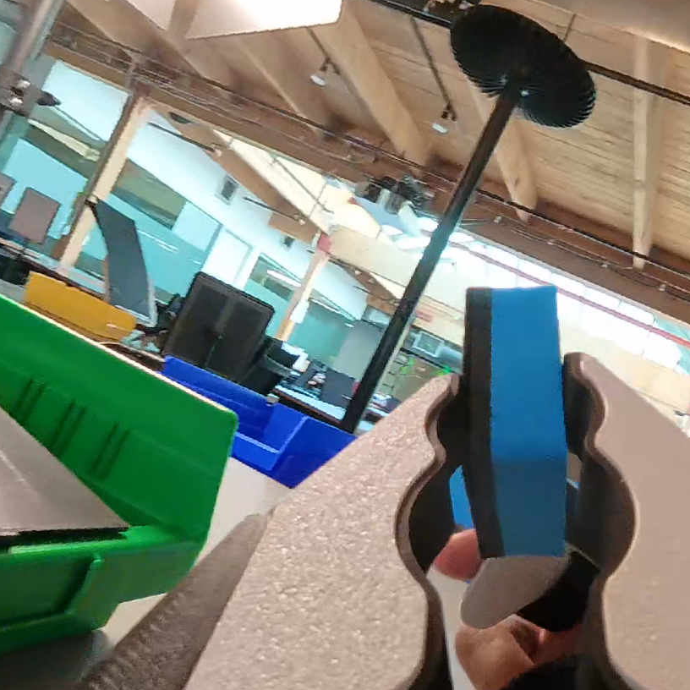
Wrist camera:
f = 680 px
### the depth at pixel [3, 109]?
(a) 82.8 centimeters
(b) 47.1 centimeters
a

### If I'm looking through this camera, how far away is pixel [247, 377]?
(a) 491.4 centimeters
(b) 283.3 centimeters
b

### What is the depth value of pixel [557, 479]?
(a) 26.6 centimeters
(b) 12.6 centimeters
b

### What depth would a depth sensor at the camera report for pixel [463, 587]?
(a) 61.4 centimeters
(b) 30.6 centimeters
a

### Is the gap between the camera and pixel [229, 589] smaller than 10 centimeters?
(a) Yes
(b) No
a

